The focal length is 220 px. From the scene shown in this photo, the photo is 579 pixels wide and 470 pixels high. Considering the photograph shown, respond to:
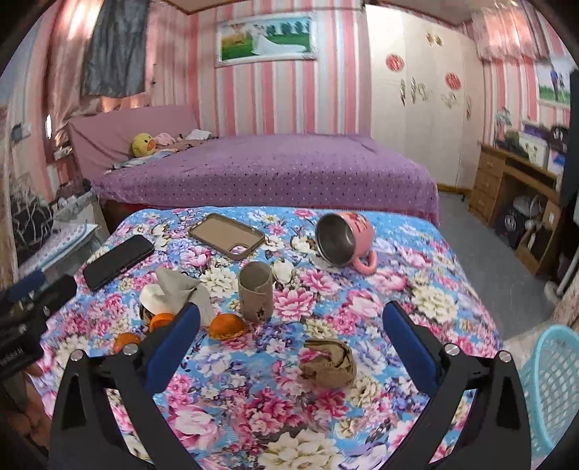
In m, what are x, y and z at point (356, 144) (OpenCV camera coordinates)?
(0.507, -0.705, 1.534)

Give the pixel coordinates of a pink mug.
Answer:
(346,243)

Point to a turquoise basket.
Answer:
[552, 391]

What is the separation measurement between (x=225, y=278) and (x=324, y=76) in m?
2.84

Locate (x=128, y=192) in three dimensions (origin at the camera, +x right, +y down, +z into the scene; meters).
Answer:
(-0.952, -0.267, 1.041)

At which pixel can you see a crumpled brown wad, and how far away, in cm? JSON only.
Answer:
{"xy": [328, 363], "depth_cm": 16.1}

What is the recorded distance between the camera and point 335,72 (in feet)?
7.08

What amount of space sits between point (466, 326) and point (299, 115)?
111.49 inches

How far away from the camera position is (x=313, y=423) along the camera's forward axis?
13.8 centimetres

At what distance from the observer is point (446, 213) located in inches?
65.09

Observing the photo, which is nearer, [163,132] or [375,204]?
[375,204]

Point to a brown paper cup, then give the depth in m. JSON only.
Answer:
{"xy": [255, 292], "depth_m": 0.210}

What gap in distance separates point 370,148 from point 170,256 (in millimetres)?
1397

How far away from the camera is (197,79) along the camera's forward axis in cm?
226.4

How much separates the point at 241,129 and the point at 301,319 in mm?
2909

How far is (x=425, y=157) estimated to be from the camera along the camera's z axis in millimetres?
2014

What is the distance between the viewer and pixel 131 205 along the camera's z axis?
1081mm

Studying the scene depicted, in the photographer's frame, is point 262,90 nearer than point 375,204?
No

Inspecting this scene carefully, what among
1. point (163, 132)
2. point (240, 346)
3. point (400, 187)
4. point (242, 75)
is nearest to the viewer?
point (240, 346)

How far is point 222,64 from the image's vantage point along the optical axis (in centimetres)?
215.9

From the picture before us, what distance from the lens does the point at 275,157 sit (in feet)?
3.59
